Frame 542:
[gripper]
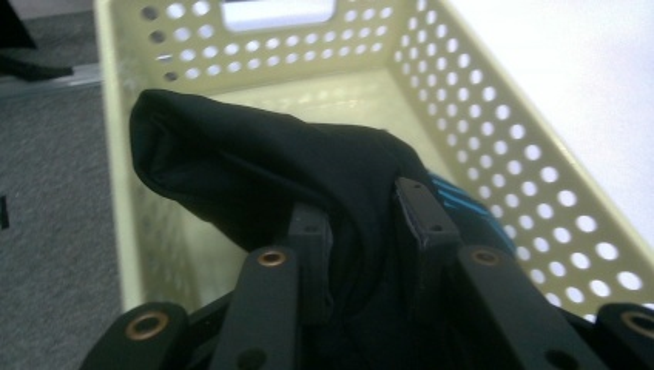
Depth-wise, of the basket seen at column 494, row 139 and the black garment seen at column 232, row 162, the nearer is the black garment.
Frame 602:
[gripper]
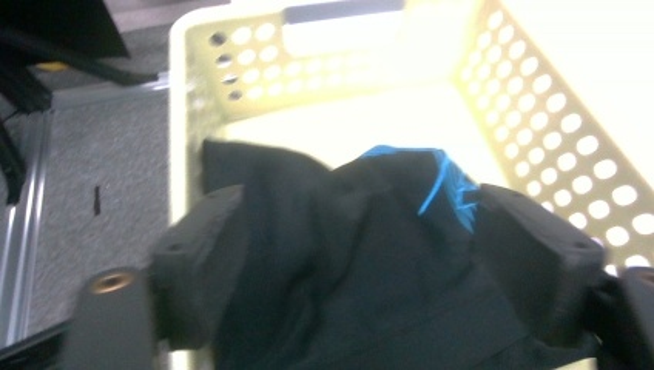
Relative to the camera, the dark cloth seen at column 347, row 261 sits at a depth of 19.7 cm.
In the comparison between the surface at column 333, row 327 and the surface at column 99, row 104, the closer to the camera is the surface at column 333, row 327.
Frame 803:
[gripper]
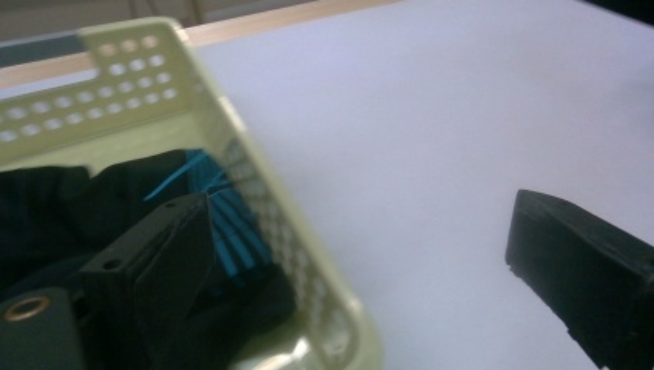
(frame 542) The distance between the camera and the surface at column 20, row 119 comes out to 100.7 cm.
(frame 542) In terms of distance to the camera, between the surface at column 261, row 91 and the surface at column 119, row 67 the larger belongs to the surface at column 261, row 91.
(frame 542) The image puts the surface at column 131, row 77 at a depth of 18.1 cm.
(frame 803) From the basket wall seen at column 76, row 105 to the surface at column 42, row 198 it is 10.2 cm.
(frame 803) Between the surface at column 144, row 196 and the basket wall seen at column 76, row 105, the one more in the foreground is the surface at column 144, row 196.
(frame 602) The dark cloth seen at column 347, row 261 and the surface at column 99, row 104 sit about 132.1 cm from each other.
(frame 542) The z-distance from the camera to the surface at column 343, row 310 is 9.0 cm.
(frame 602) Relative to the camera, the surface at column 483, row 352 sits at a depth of 18.3 cm.
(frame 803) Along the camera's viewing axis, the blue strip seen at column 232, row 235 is 18.7 cm out.
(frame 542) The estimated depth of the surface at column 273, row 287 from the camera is 6.3 cm.
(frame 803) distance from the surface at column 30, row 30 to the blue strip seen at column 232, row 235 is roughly 137.3 cm
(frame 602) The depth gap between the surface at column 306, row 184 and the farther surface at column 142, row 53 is 106.9 cm.
